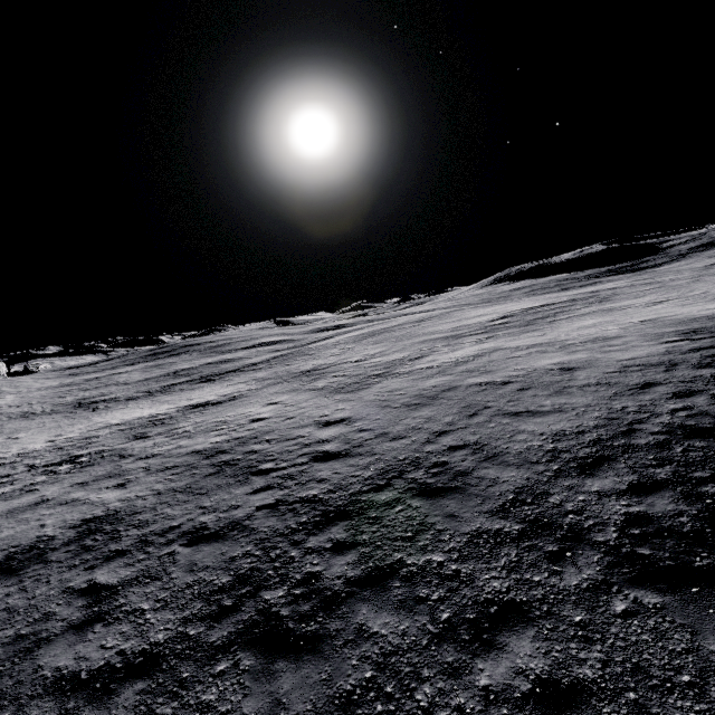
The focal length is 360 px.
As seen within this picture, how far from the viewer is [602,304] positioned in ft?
88.4

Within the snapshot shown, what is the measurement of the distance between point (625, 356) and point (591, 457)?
7.09 meters

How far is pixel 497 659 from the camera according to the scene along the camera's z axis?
15.2 ft

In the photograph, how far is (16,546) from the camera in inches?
421

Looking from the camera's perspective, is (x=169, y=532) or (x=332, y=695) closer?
(x=332, y=695)

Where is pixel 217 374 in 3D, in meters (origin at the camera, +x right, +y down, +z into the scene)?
(-17.98, 2.22, 45.84)

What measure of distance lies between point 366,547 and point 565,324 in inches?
772

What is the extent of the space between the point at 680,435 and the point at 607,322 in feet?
44.4

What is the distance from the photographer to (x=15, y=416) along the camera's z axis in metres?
40.6

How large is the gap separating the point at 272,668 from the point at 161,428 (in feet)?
68.6

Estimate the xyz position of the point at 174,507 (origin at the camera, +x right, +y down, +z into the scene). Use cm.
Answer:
(-554, 456, 1085)

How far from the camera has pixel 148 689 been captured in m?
5.45

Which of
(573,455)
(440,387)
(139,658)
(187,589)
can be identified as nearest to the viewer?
(139,658)

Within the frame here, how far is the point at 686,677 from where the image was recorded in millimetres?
3959

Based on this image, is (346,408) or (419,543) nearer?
(419,543)

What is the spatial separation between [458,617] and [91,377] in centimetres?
9435

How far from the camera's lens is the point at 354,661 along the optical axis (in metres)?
5.10

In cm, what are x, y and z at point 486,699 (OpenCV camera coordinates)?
(154, 409, 427)

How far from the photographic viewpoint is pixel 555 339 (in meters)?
18.1

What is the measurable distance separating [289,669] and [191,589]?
10.3 feet

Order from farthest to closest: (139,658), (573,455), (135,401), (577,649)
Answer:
(135,401), (573,455), (139,658), (577,649)

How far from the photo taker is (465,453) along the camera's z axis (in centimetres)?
941

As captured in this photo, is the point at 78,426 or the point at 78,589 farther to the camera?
the point at 78,426
